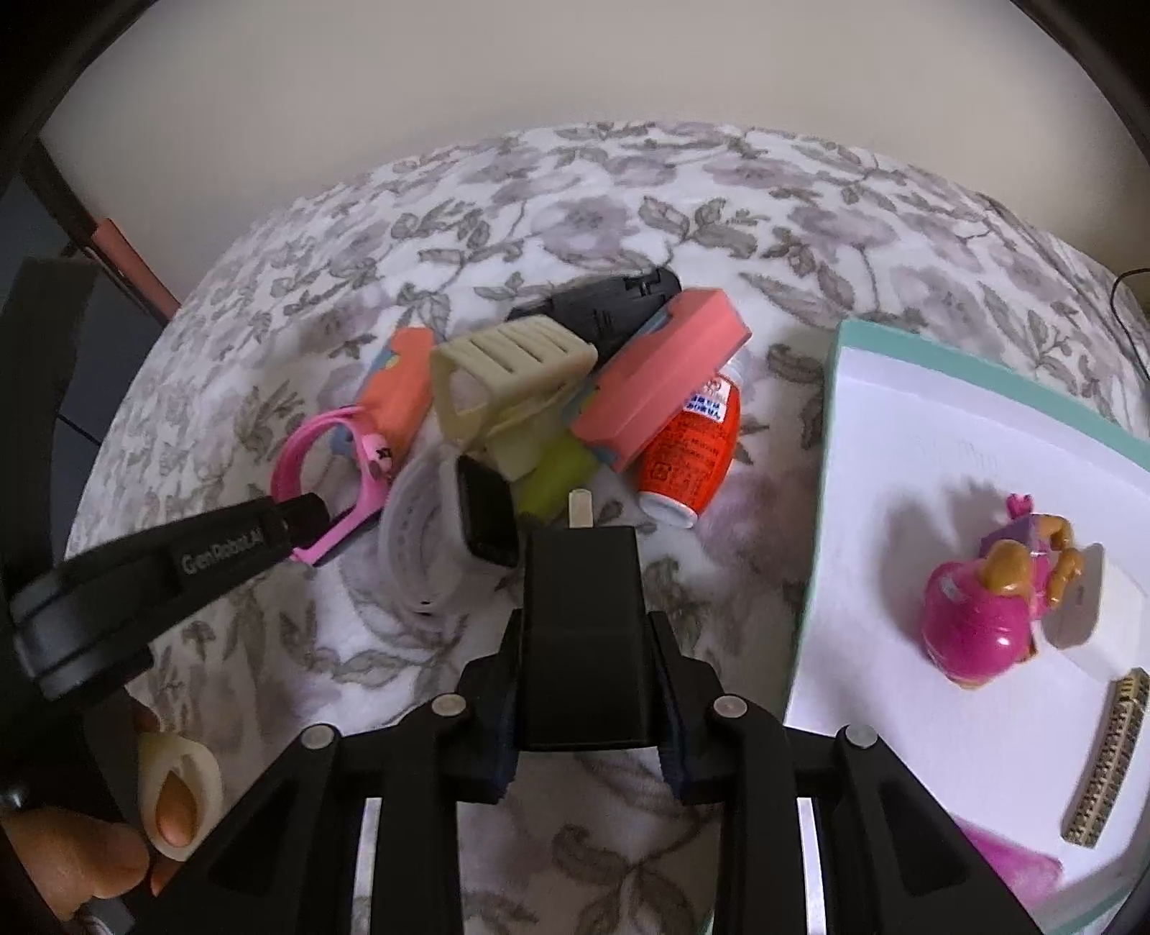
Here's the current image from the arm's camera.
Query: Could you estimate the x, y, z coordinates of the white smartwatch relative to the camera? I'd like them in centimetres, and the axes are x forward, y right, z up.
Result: [13.0, -3.7, -0.6]
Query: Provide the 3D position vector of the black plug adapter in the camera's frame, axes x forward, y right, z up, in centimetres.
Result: [9.3, 0.0, -2.4]
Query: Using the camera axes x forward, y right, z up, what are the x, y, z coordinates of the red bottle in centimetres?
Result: [13.7, 3.5, 1.9]
